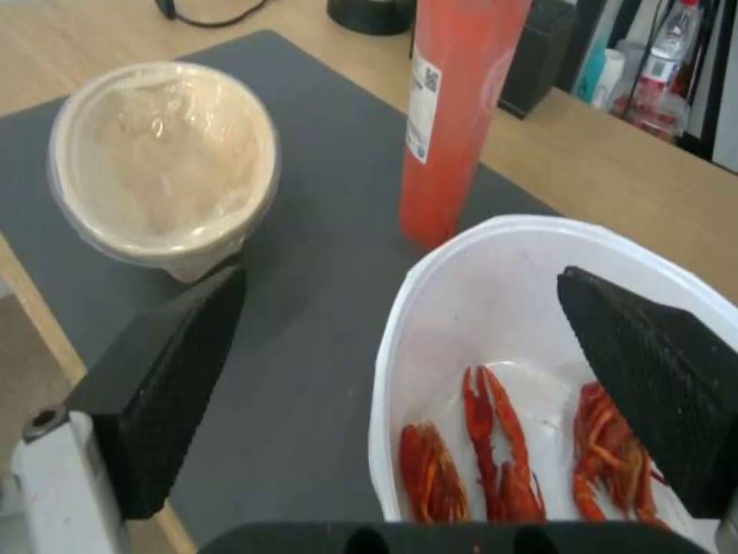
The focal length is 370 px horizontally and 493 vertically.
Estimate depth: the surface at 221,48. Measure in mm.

535mm

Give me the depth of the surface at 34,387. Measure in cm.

102.9cm

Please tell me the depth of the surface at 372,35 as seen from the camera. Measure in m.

0.649m

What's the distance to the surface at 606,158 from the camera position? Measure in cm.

50.2cm

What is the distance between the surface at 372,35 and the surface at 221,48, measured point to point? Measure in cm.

25.7cm

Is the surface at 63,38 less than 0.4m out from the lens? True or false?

false

